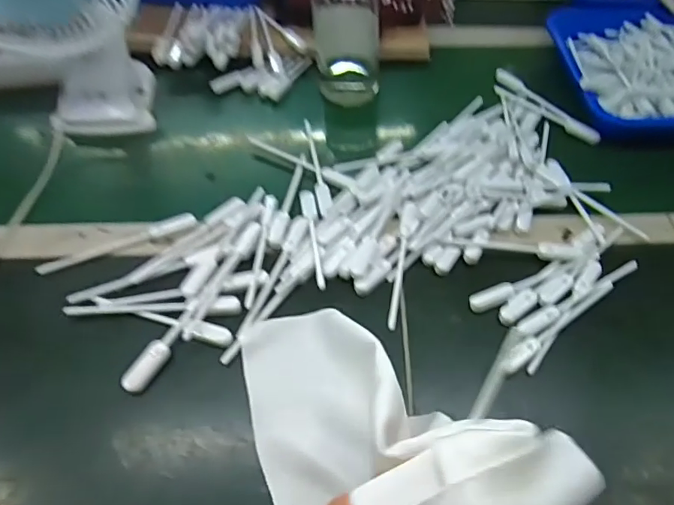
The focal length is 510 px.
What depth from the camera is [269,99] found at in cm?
69.2

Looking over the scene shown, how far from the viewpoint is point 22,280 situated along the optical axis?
1.667 ft

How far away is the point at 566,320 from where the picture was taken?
0.439 metres

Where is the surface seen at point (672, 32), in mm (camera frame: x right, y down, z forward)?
(508, -331, 735)

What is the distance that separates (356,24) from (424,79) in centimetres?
44.1

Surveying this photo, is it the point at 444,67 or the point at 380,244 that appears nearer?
the point at 380,244

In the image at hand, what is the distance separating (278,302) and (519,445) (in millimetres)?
264

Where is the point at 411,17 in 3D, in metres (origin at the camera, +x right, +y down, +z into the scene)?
(0.111, -0.332, 0.748)

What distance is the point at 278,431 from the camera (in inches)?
15.50

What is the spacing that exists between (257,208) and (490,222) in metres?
0.237

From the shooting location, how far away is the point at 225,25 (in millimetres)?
724

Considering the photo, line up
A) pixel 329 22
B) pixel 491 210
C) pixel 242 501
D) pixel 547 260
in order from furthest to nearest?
pixel 329 22 > pixel 491 210 > pixel 547 260 > pixel 242 501

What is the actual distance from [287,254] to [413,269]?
0.122 m

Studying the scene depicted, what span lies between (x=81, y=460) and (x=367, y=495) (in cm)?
25.3

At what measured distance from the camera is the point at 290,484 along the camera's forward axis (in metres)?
0.364

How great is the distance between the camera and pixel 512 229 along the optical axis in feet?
1.688

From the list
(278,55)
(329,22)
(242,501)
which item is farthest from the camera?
(278,55)

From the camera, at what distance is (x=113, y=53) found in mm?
635

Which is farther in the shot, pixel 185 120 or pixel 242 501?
pixel 185 120

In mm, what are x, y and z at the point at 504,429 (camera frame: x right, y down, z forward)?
(94, 99, 265)

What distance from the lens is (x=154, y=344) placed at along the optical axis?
0.434m

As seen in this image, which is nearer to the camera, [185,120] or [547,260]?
[547,260]

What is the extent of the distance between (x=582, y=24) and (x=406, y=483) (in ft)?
2.519
